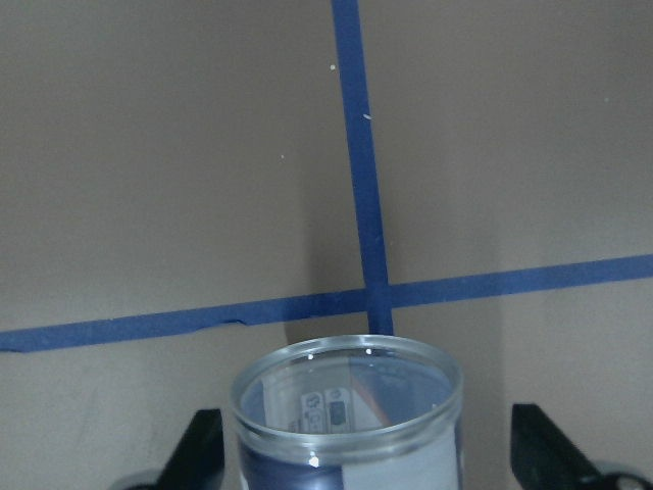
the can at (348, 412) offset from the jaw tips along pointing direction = 1.4 in
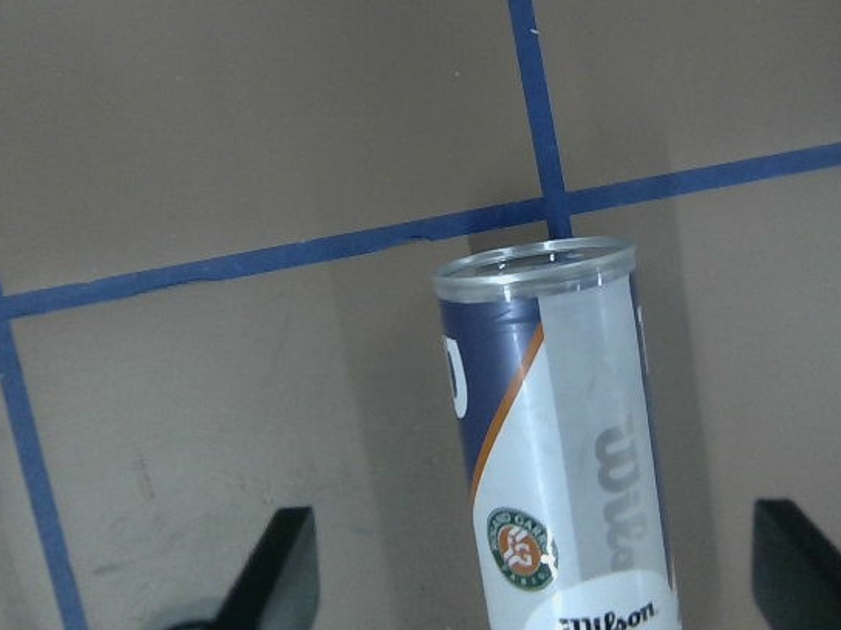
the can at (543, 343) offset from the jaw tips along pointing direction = 3.1 in
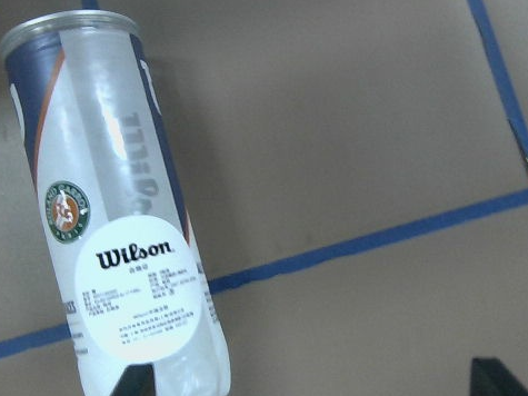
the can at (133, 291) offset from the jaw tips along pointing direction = 3.2 in
